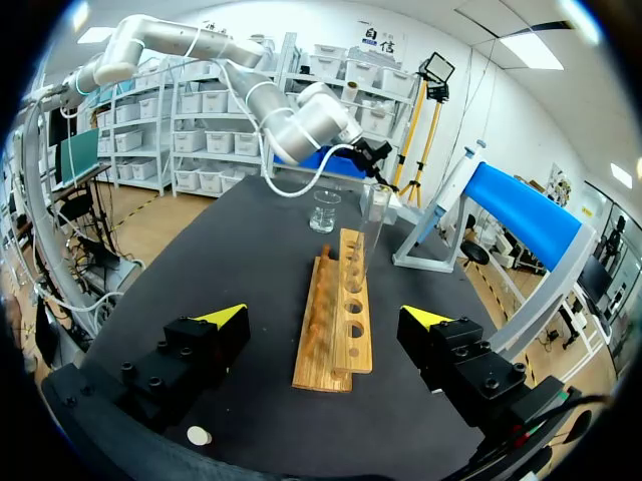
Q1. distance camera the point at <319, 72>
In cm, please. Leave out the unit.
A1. 147.2

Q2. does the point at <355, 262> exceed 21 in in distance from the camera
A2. No

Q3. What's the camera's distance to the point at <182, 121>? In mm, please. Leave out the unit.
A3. 1959

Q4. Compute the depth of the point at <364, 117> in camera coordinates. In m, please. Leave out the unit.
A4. 1.582

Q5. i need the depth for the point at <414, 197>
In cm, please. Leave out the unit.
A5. 235.1

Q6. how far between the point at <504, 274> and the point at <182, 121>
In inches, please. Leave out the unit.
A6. 162.3

